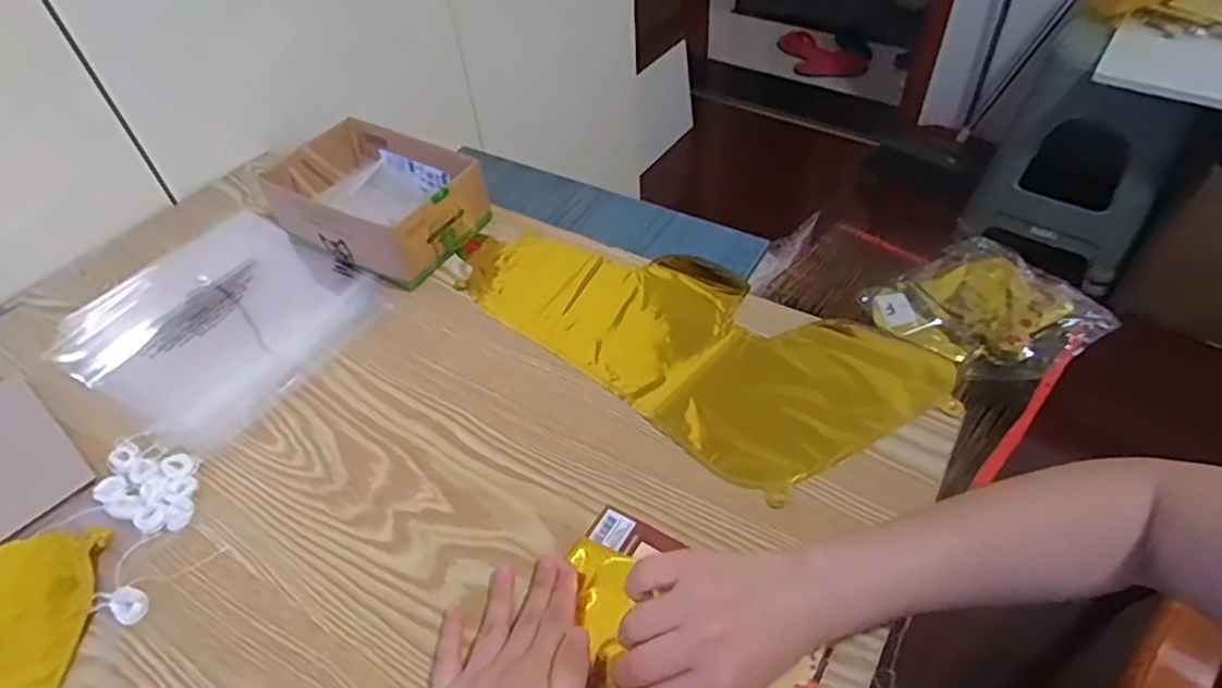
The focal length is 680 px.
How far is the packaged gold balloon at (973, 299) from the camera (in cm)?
84.0
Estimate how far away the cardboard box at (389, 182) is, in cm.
65.5
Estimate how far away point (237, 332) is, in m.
0.601
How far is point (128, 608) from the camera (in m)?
0.418
